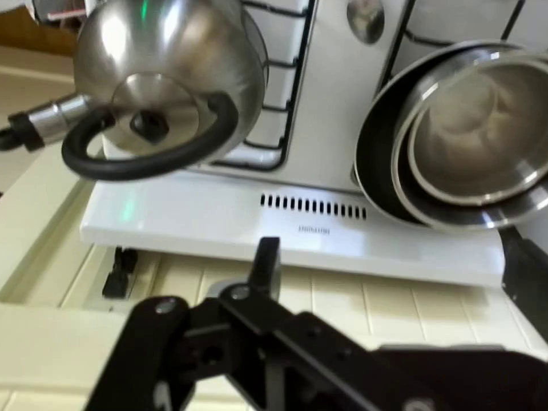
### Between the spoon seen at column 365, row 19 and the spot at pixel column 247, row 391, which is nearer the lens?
The spot at pixel column 247, row 391

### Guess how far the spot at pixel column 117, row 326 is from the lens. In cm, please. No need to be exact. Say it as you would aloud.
Fifty-three centimetres

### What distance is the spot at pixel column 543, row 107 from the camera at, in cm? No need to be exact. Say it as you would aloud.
Forty-three centimetres

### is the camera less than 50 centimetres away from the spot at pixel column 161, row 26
Yes

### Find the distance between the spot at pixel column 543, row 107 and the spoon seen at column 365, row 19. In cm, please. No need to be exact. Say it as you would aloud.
Twenty-two centimetres

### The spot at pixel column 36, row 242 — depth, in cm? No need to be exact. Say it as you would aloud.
Sixty-three centimetres

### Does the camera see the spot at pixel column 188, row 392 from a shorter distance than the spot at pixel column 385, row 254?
Yes

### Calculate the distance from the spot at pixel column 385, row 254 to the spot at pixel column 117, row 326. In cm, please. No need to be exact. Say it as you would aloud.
Thirty-six centimetres

